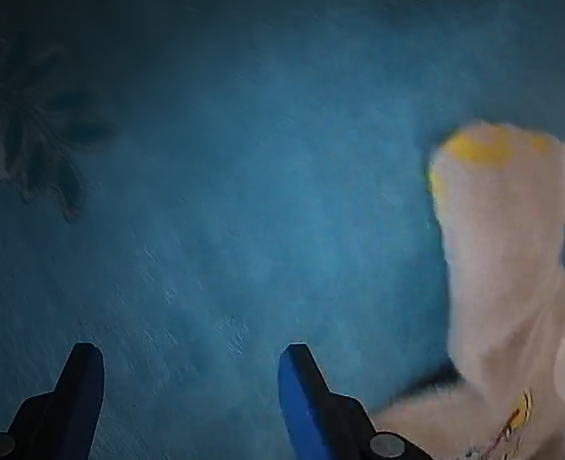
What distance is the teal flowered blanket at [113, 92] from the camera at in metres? 0.186
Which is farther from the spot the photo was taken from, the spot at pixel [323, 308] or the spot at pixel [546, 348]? spot at pixel [546, 348]
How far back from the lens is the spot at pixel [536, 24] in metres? 0.326
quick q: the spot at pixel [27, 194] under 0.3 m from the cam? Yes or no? yes
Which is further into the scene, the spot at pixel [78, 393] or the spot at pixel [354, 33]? spot at pixel [354, 33]
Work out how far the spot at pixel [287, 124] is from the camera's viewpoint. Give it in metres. 0.229
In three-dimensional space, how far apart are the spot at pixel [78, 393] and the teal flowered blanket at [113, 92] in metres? 0.137
